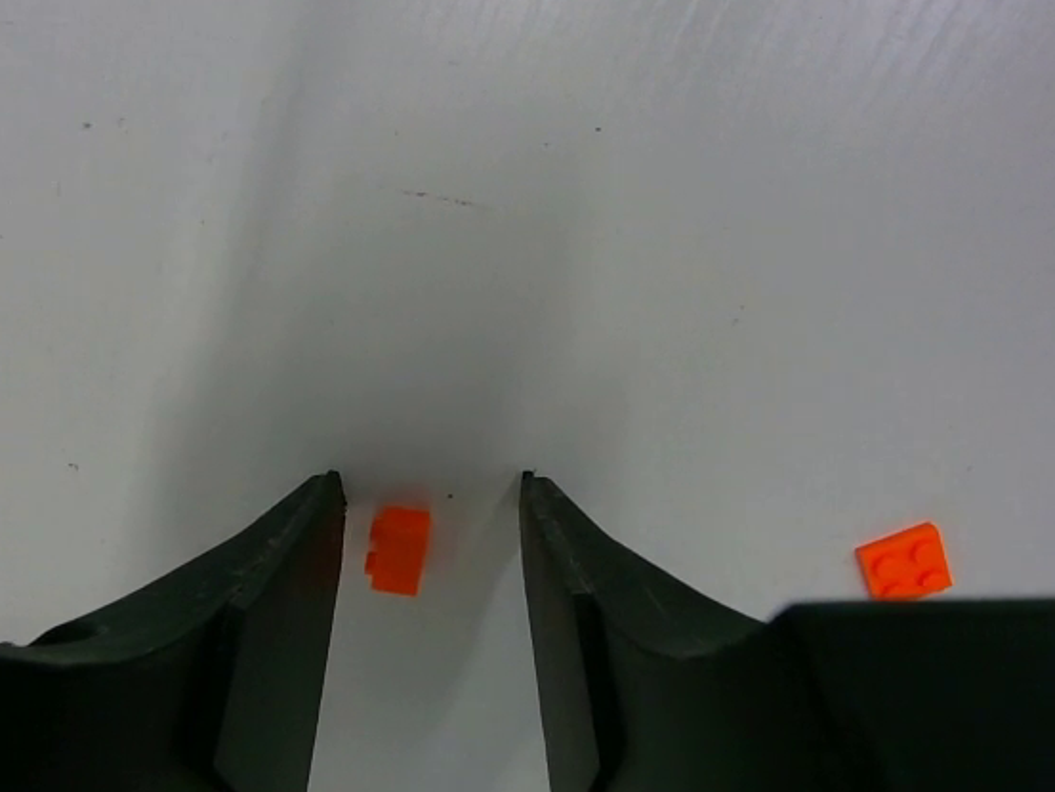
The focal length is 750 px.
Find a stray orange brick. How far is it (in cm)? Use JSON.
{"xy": [903, 565], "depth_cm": 15.6}
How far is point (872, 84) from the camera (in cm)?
12.1
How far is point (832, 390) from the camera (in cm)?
14.2
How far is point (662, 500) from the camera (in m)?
0.15
